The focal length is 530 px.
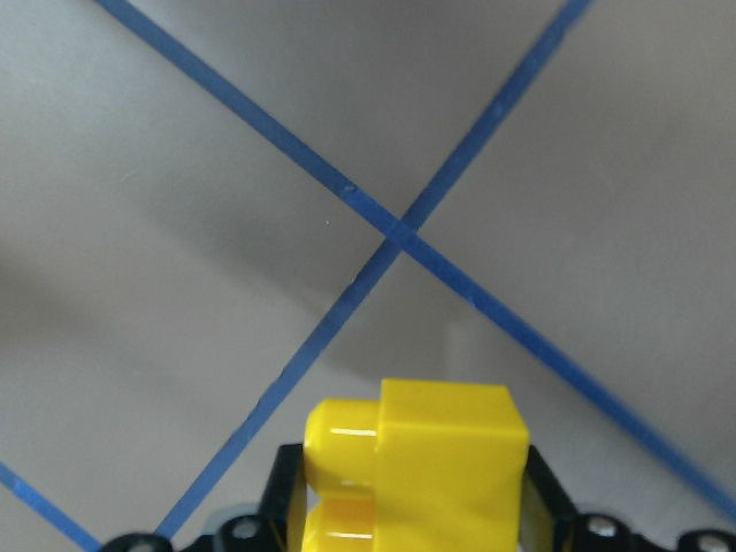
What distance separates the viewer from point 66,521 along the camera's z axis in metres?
0.294

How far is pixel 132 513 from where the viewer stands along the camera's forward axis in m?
0.291

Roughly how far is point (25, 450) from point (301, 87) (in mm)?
245

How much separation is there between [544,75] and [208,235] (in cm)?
18.0

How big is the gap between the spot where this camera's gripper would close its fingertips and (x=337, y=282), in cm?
12.4

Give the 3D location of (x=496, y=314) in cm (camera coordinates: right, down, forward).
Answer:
(6.2, 1.8, 26.4)

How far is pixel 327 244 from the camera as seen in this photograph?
0.872 feet

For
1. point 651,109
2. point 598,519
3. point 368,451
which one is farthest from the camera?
point 651,109

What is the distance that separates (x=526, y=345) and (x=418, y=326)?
0.054m

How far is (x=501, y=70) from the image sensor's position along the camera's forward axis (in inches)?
9.85

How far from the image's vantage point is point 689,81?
24.5 centimetres

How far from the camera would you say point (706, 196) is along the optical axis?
9.88 inches

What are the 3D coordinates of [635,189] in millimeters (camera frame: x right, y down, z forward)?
(125, -42, 253)

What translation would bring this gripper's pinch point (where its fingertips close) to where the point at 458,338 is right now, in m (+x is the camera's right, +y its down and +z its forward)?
(0.031, -0.027, 0.107)

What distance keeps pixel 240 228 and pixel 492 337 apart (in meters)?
0.137

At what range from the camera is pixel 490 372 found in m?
0.268

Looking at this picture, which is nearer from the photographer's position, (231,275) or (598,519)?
(598,519)

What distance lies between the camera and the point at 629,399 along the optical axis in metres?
0.265

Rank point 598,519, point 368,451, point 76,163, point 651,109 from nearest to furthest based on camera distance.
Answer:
point 598,519 < point 368,451 < point 651,109 < point 76,163

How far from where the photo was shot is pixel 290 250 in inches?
10.52

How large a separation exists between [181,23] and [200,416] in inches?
7.79

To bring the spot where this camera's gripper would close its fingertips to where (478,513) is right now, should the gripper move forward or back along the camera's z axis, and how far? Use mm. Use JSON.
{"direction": "back", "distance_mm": 24}

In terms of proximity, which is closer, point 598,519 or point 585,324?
point 598,519

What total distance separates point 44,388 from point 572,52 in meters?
0.317

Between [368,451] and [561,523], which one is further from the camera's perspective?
[368,451]

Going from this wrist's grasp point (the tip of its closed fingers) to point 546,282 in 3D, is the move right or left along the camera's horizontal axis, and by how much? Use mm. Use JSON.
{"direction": "right", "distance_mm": 74}

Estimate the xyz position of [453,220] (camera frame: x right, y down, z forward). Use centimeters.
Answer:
(4.0, -2.8, 26.0)
